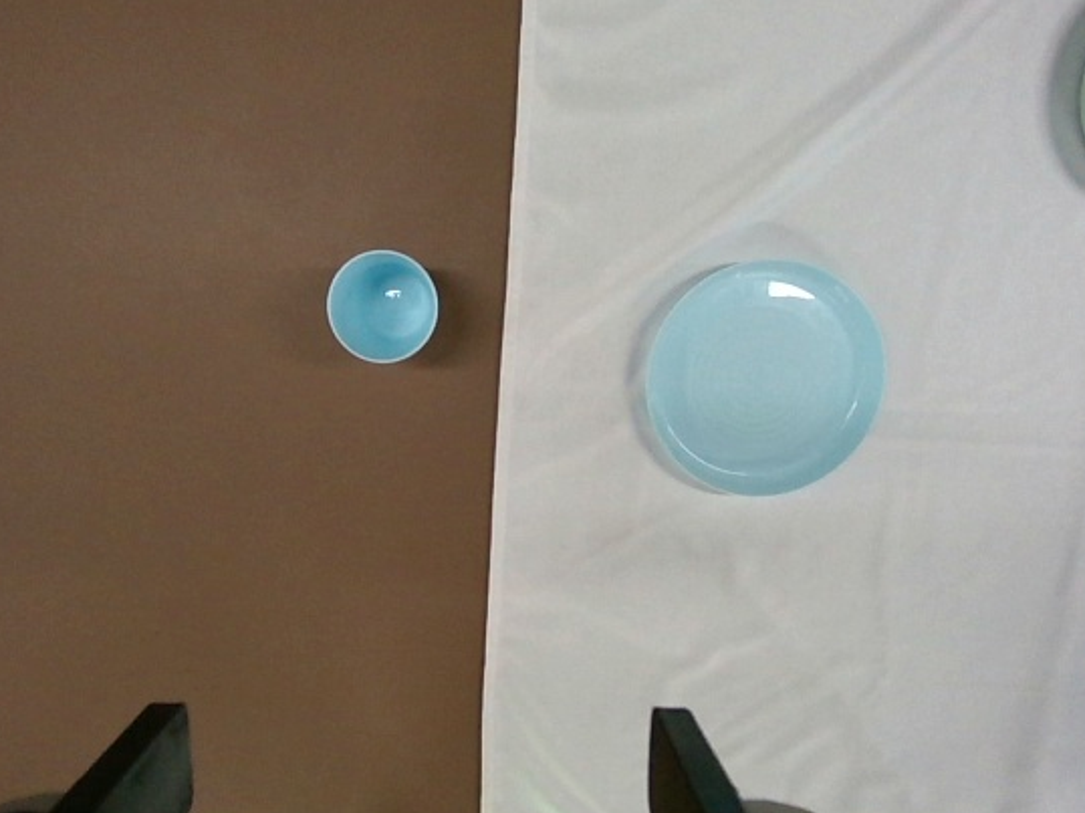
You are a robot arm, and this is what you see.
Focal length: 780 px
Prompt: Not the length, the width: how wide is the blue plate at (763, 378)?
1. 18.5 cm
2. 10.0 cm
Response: 1.

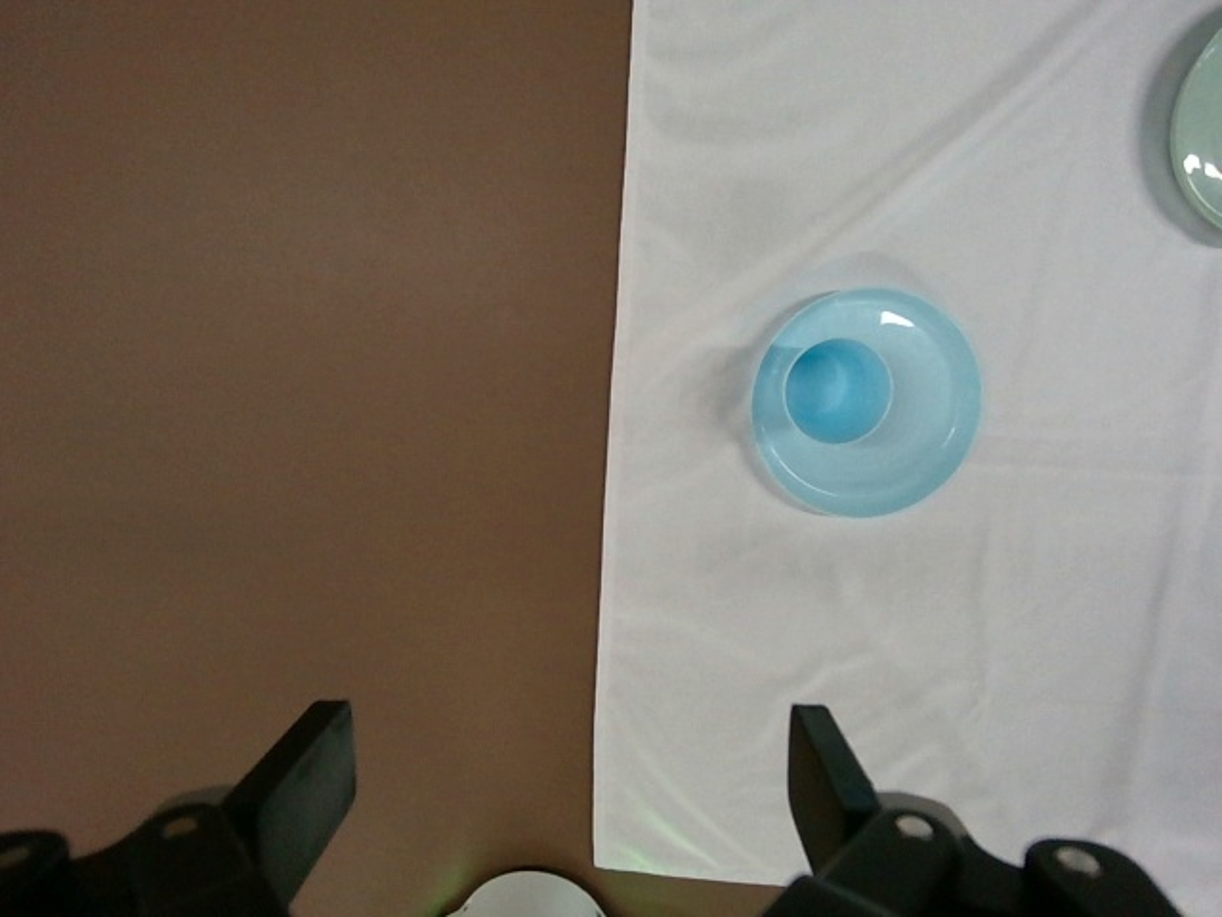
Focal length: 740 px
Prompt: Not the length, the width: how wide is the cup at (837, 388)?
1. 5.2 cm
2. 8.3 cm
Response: 2.

